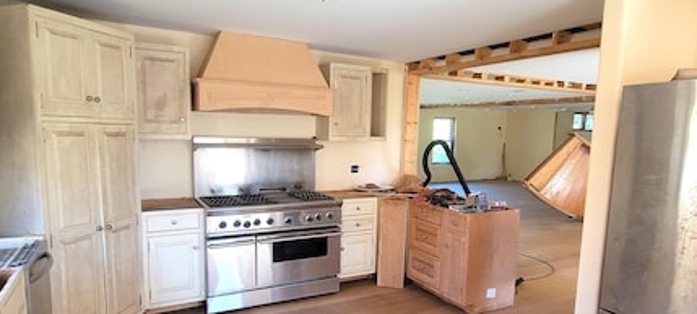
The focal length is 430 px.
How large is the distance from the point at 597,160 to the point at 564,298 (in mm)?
2295

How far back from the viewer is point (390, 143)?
196 inches

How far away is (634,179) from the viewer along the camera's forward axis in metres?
2.05

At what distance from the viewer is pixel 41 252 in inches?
93.9

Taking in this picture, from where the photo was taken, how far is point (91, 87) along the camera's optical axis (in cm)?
285

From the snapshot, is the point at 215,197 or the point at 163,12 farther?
the point at 215,197

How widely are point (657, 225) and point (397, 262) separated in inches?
103

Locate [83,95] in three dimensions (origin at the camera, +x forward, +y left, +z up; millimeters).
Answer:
(2800, 1682, 385)

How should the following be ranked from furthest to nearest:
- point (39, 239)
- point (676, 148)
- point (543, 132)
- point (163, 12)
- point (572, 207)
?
point (543, 132) → point (572, 207) → point (163, 12) → point (39, 239) → point (676, 148)

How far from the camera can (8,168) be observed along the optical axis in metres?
2.62

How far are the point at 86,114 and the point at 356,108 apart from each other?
7.85 feet

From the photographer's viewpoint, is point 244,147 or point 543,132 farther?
point 543,132

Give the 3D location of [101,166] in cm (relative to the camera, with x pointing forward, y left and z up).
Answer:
(292, 165, -7)

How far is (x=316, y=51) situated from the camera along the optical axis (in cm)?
440

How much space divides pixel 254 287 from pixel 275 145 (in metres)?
1.31

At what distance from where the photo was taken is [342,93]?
4338 millimetres

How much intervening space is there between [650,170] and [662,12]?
0.96 m

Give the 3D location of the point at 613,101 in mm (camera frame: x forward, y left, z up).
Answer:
(2250, -1367, 281)

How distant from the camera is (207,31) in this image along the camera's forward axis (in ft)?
12.3

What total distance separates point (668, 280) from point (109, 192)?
3.28 metres

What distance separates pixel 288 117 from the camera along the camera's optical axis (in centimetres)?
436

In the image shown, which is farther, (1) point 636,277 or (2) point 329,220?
(2) point 329,220

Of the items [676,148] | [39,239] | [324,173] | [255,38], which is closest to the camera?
[676,148]
